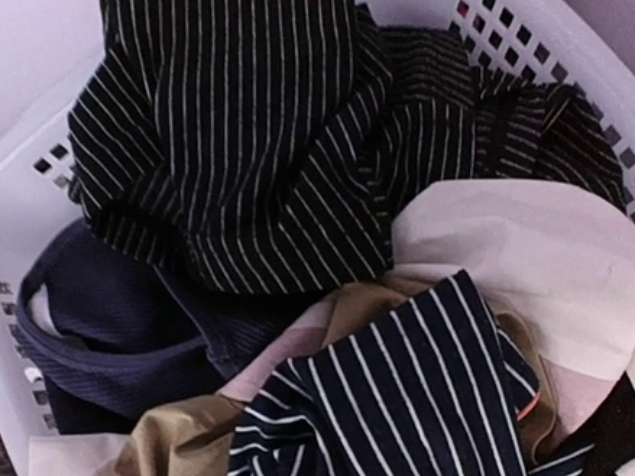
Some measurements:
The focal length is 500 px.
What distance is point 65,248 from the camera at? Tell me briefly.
Point 65,248 sits about 18.0 centimeters away.

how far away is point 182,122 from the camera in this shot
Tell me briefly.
It's about 16.2 centimeters away.

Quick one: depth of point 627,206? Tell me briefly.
Point 627,206 sits about 16.1 centimeters away.

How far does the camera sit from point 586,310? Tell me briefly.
I'd say 13.4 centimeters.

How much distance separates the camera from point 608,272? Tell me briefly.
Somewhere near 13.3 centimeters.

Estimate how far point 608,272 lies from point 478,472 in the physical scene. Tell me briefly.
Around 7.1 centimeters, point to point.

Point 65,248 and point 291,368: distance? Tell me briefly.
It comes to 10.8 centimeters.

